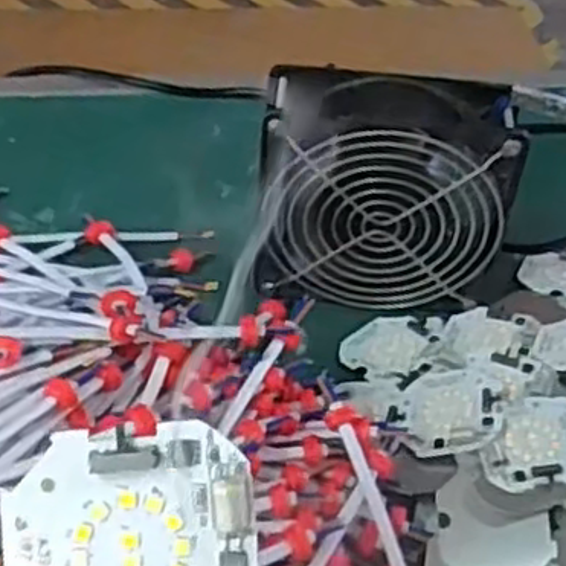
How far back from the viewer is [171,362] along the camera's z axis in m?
0.403

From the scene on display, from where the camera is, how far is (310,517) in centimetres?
38.3

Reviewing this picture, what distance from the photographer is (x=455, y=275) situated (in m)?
0.486

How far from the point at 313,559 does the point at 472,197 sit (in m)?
0.184

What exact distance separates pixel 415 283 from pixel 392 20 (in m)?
1.698

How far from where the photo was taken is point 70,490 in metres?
0.190

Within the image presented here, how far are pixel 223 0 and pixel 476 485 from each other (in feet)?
5.956

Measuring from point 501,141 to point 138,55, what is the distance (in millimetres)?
1462

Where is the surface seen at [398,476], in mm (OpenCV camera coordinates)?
(49, 82, 420)

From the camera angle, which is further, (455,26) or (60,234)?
(455,26)

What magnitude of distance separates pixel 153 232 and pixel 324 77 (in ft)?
0.452

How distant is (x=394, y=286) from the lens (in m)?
0.494

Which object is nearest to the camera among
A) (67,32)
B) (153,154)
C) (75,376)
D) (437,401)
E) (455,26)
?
(75,376)

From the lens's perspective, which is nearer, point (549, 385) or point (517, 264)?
point (549, 385)

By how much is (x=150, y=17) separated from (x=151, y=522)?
6.123ft

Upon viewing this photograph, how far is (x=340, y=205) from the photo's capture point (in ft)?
1.519

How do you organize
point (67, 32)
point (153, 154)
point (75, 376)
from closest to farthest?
point (75, 376) → point (153, 154) → point (67, 32)

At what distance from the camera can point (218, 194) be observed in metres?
0.567

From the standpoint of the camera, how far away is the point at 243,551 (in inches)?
7.48

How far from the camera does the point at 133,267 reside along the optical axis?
497 millimetres

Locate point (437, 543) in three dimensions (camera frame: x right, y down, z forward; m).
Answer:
(0.062, 0.104, 0.396)

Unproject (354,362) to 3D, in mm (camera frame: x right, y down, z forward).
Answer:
(35, 39, 483)
